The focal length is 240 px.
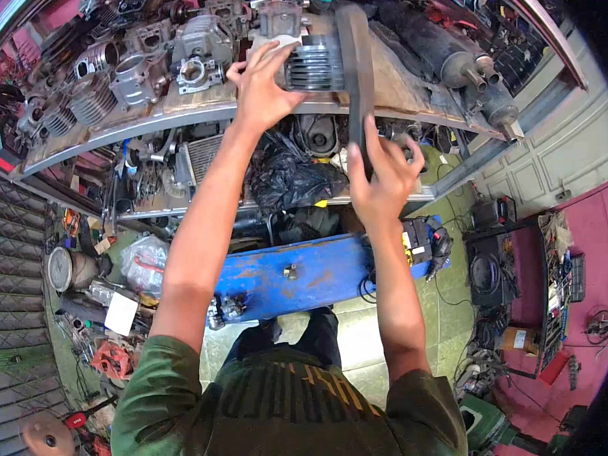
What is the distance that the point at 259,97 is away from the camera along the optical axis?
0.286m

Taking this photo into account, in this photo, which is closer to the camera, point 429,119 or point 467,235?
point 429,119

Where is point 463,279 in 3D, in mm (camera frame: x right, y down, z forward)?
(1256, 390, 1490)

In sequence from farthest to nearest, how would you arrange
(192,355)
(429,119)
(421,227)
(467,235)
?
(467,235), (421,227), (429,119), (192,355)

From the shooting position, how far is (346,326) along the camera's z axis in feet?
4.321

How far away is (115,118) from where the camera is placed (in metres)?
0.323

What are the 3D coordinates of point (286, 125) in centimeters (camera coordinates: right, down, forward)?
(-6.2, -41.1, 87.3)

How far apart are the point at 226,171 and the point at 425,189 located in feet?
3.351

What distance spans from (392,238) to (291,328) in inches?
44.64

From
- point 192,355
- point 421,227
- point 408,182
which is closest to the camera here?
point 192,355

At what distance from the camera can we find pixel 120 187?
32.56 inches

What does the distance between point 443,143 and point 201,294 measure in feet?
6.451

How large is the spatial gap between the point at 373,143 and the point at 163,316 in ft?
1.073

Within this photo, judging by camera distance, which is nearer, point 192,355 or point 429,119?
point 192,355

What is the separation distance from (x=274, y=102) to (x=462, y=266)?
181.5 centimetres

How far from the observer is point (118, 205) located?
82.3 centimetres

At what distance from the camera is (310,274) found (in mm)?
901

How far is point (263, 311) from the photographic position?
845 mm

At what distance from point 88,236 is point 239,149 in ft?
5.587

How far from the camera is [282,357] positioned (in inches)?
19.38

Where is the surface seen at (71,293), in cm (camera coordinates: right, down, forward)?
(-148.6, 43.3, 90.4)

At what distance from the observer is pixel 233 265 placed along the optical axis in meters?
0.884
